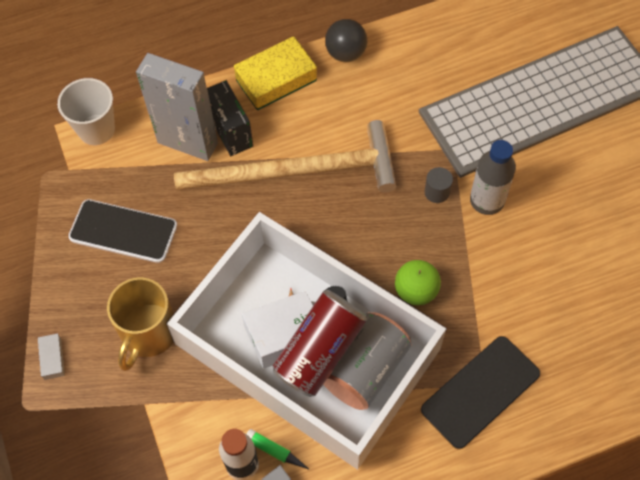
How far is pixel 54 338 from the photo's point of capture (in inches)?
52.15

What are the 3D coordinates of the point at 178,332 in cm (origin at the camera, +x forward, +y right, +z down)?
(126.8, -18.3, 12.0)

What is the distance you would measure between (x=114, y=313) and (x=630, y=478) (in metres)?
1.214

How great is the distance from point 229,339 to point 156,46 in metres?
1.369

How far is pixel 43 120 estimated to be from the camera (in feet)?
7.923

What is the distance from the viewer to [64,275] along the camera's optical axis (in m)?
1.385

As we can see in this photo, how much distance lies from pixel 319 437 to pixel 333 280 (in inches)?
8.71

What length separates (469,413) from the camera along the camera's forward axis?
4.194 feet

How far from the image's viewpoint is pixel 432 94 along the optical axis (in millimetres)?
1514

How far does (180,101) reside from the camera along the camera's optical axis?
134.1 centimetres

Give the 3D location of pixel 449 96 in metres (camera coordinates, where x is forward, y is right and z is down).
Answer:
(1.495, 0.198, -0.219)

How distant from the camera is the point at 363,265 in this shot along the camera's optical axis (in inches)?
54.52

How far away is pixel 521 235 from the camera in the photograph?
1.403m

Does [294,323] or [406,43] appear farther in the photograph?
[406,43]

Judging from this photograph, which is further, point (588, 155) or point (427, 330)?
point (588, 155)

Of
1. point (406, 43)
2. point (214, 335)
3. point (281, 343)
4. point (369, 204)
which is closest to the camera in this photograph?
point (281, 343)

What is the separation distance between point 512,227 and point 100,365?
2.002 feet
